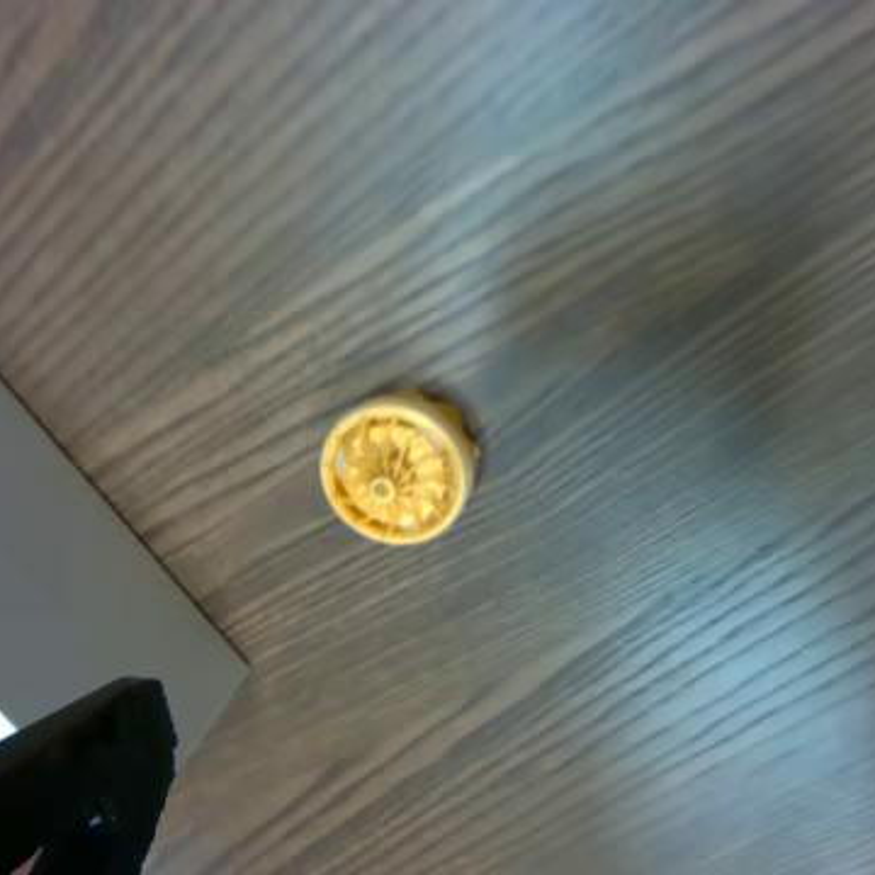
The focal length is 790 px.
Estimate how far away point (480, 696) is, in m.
0.318
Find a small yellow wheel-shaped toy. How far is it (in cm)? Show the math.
Position in the image: (397, 470)
Endpoints: (322, 469), (475, 469)
Span in the image = 475 - 322 = 153 px
Physical span ≈ 5.3 cm
Depth = focal length * physical span / span in the image = 790 * 5.3 / 153 = 27.4 cm
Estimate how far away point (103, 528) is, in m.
0.296
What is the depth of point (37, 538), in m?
0.267
